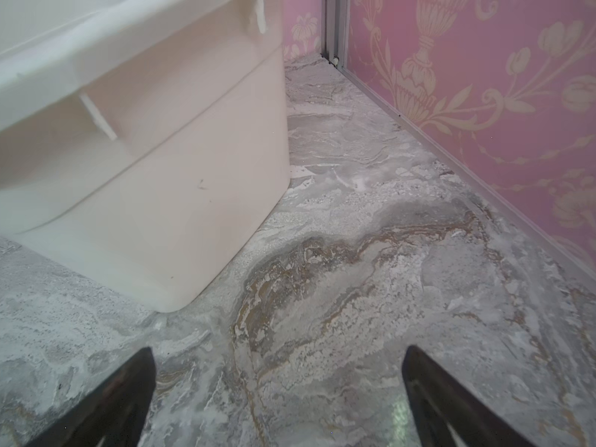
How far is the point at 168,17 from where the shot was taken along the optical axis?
83mm

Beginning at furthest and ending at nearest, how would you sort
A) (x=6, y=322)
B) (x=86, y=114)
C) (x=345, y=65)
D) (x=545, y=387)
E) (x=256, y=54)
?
1. (x=345, y=65)
2. (x=6, y=322)
3. (x=545, y=387)
4. (x=256, y=54)
5. (x=86, y=114)

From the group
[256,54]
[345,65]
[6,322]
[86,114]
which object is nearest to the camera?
[86,114]

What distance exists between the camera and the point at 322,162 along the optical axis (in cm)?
28.9

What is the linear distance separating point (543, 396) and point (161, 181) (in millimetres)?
248

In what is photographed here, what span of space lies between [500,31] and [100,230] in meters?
0.349

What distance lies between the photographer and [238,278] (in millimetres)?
219

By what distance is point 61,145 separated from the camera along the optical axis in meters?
0.082

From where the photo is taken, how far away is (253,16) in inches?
5.11

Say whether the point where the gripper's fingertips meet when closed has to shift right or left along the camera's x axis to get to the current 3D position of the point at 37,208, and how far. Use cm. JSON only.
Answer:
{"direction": "left", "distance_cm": 9.0}

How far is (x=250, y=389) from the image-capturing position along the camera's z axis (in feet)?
0.567

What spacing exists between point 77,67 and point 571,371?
11.11 inches

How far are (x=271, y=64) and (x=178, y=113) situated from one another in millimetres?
77

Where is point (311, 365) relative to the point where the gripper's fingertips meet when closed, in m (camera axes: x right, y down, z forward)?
(0.018, 0.044, 0.084)

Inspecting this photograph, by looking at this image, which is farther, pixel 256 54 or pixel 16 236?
pixel 256 54

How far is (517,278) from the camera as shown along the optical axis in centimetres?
20.2

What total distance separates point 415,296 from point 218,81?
0.192 meters

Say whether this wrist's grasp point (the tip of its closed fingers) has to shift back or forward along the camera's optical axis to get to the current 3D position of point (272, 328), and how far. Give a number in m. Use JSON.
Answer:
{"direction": "forward", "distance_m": 0.099}

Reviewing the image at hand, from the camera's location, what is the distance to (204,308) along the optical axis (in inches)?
8.12

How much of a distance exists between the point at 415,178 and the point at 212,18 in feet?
0.733

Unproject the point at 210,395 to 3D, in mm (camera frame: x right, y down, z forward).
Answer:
(-61, 112, 172)

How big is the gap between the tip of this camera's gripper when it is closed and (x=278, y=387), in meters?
0.096

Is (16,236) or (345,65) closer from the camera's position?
(16,236)

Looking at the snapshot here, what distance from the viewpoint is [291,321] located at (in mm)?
196

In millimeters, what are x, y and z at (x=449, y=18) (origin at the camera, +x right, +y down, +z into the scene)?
(160, -205, 278)

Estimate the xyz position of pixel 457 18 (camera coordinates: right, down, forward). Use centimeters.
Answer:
(16.4, -20.0, 27.1)

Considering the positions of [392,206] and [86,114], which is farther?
[392,206]
